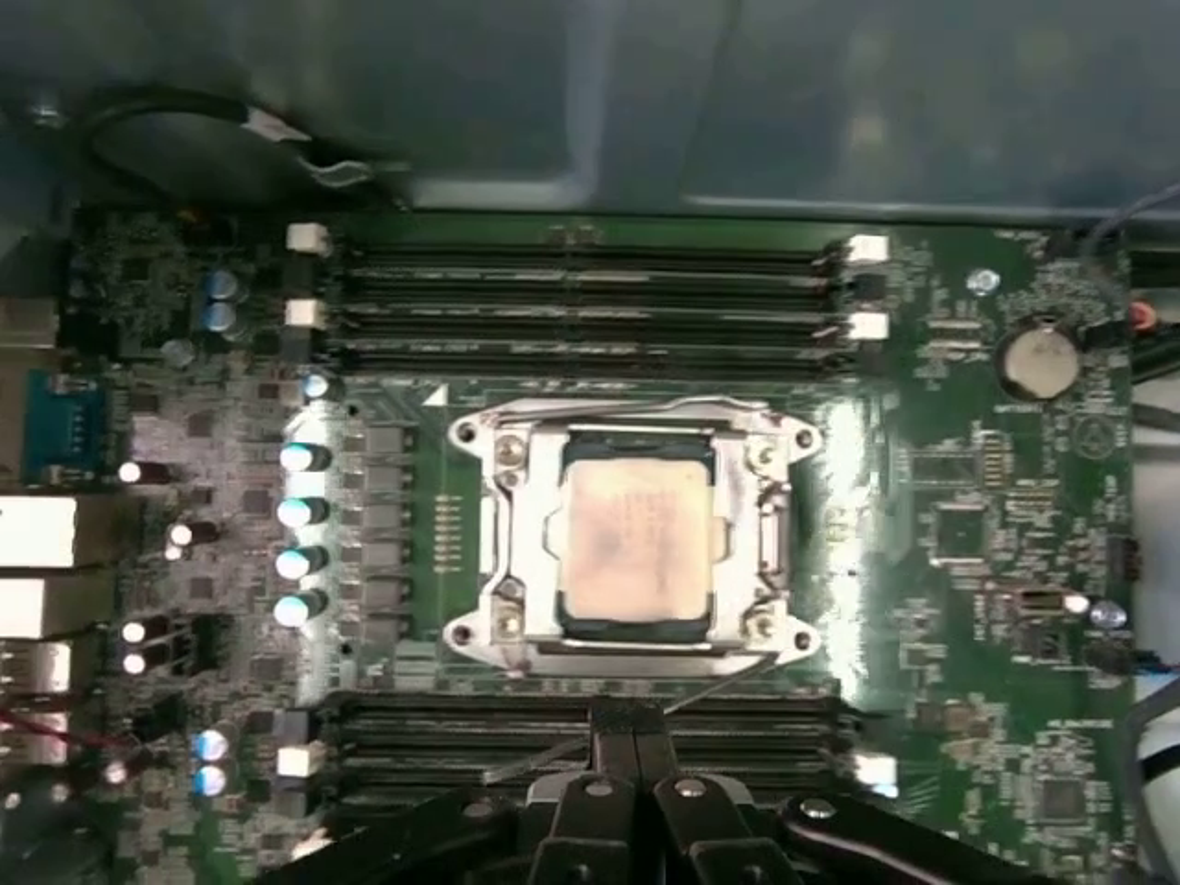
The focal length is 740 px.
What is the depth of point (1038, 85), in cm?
14.1
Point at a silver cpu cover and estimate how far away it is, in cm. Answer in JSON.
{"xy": [637, 535], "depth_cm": 19.5}
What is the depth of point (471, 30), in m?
0.13
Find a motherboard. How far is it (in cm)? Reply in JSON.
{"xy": [445, 480], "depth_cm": 20.3}
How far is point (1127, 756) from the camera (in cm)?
19.5
